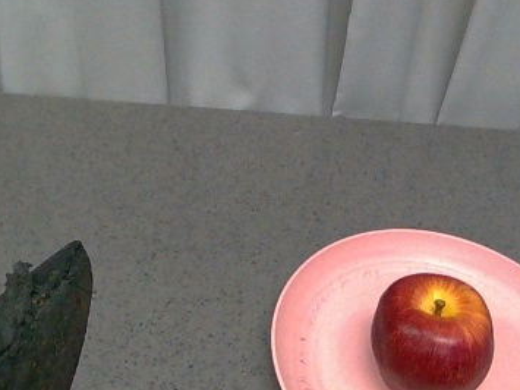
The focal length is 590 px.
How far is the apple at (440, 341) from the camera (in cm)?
36.1
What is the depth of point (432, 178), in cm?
62.0
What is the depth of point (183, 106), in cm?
72.6
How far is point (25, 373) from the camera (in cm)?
7.7
